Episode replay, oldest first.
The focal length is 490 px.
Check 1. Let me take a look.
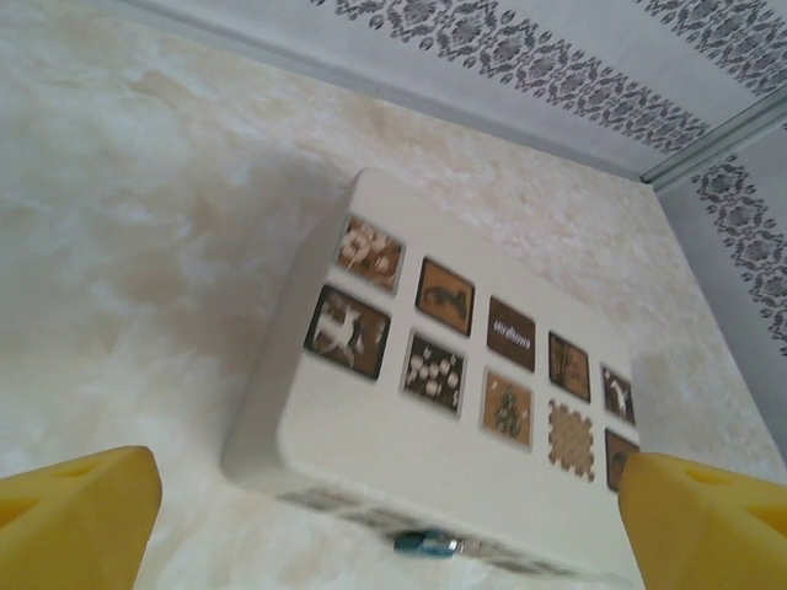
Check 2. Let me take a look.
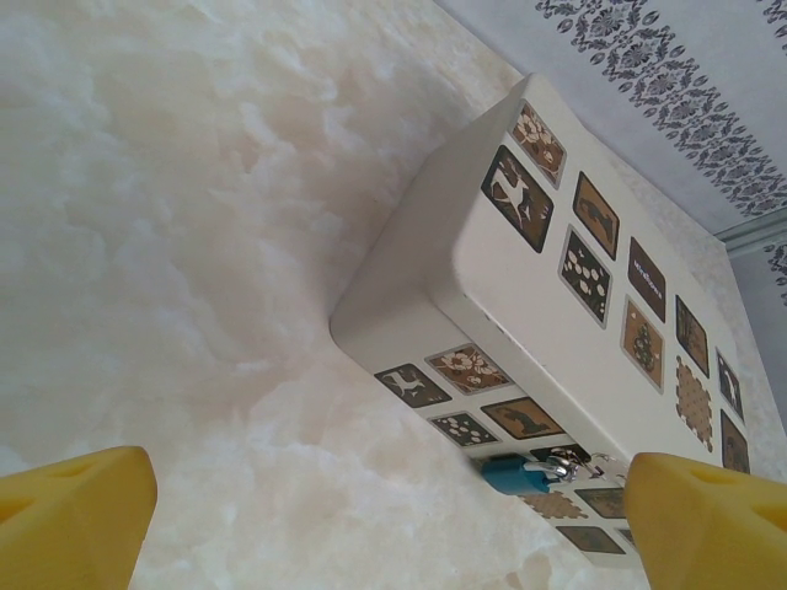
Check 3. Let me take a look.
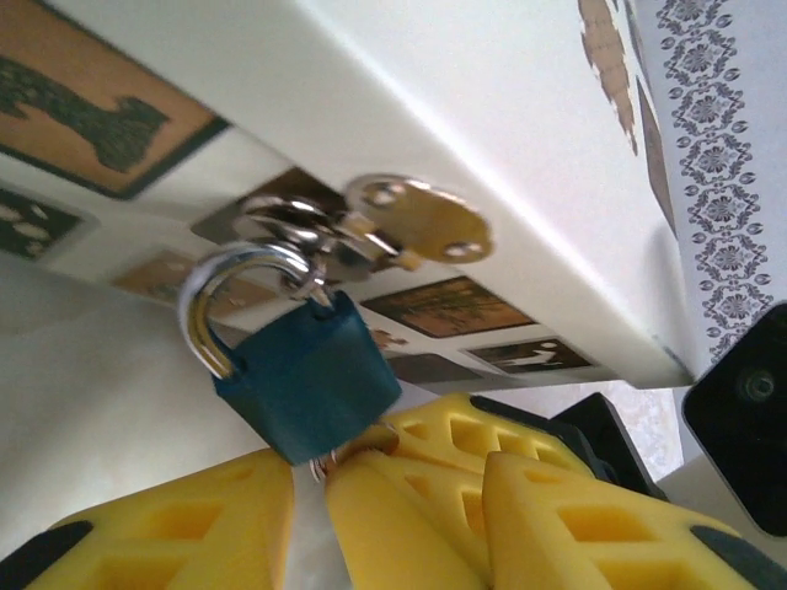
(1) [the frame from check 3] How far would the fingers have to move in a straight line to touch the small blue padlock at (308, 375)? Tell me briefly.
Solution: Looks like 0.034 metres.
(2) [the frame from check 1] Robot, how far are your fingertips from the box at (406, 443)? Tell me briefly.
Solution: Close to 0.131 metres.
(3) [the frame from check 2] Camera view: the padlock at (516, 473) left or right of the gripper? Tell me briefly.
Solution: Right.
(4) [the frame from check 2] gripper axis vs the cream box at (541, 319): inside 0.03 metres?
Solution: No
